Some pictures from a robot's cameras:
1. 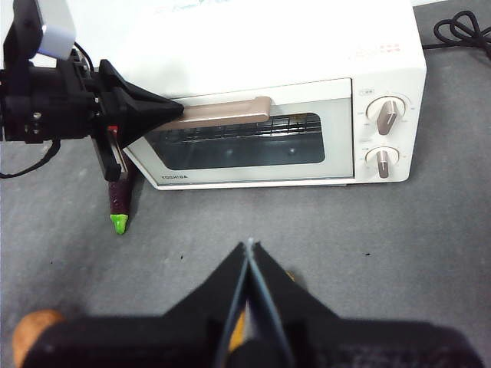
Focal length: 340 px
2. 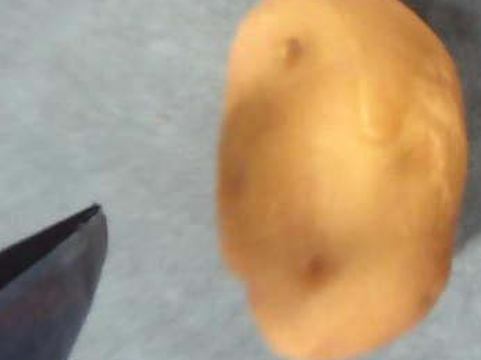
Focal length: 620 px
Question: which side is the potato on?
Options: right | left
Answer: right

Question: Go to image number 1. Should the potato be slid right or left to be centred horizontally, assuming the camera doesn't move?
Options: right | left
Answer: right

